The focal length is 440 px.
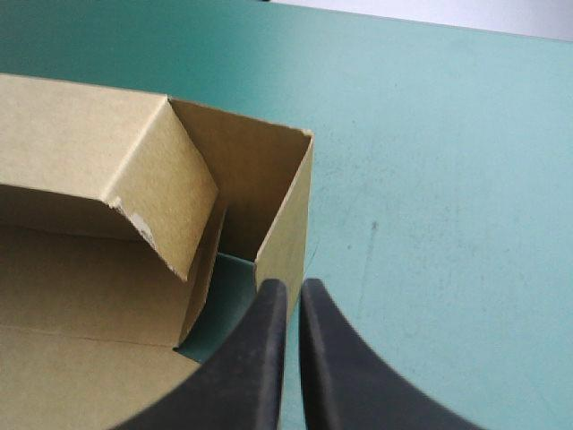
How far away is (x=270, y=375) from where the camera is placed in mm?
75

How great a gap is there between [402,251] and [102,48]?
0.477m

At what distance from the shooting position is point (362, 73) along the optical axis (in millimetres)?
590

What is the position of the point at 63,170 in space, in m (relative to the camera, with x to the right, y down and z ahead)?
(-0.123, -0.013, 0.246)

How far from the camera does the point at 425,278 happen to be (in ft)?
1.405

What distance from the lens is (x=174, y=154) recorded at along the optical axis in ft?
0.952

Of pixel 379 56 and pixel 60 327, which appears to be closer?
pixel 60 327

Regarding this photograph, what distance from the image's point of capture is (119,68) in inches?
23.12

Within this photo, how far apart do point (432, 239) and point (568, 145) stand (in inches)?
8.80

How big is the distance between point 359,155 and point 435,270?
6.11 inches

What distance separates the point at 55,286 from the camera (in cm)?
41.3

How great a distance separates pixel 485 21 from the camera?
658 millimetres

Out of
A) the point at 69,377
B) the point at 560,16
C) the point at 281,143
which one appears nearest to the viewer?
the point at 281,143

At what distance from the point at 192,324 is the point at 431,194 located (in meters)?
0.283

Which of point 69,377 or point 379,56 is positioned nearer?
point 69,377

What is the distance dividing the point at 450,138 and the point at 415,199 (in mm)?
103

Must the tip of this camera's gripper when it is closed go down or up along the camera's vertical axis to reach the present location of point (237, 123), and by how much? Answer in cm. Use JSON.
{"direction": "up", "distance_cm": 7.8}

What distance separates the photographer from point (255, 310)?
9.9 cm

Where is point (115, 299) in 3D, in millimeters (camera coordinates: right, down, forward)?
(-155, 96, 407)

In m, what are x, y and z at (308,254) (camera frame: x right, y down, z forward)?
(0.023, 0.060, 0.440)

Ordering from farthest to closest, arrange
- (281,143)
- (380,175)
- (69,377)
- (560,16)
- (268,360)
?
(560,16) → (380,175) → (69,377) → (281,143) → (268,360)

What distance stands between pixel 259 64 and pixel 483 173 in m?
0.315

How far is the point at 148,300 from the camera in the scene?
1.333 ft

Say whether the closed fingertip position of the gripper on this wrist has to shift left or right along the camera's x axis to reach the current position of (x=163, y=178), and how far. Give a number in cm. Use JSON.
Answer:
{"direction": "left", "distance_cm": 7.8}

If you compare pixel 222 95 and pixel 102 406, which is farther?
pixel 222 95

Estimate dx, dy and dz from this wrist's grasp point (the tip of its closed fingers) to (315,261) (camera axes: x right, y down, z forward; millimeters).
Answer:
(28, 34, 314)

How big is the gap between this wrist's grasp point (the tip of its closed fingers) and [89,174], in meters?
0.169
